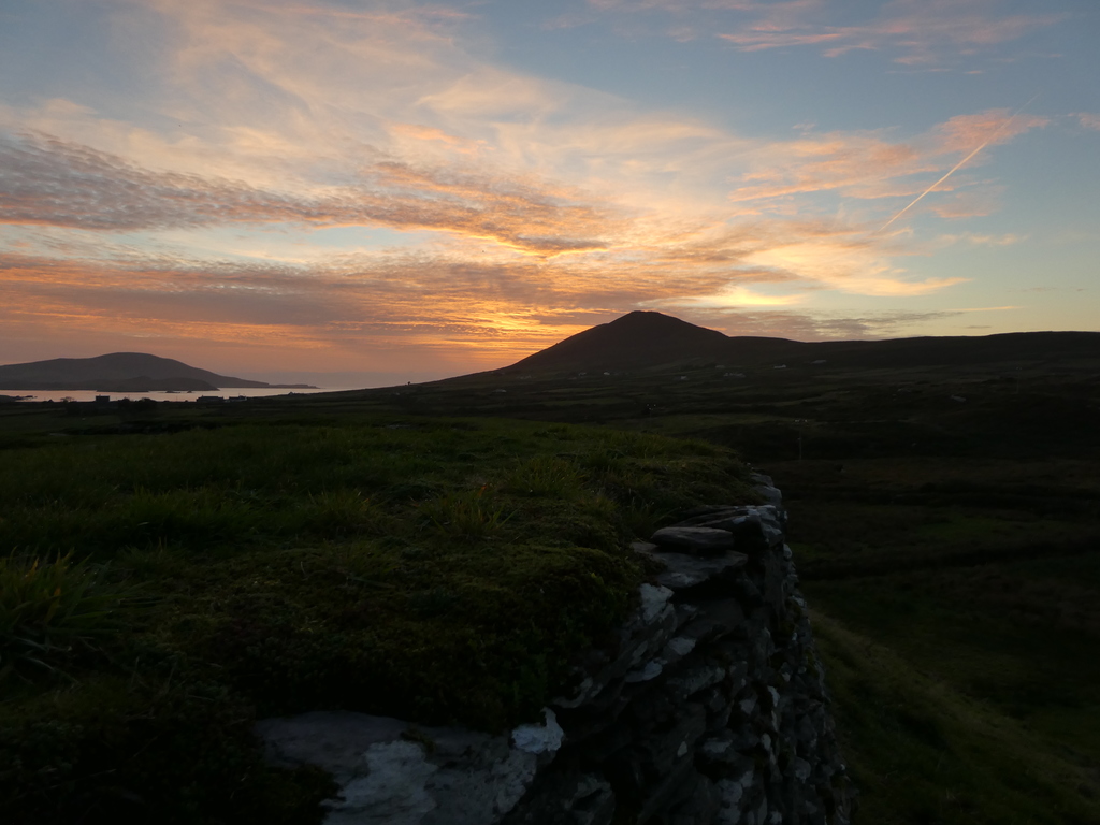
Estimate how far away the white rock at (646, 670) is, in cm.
566.0
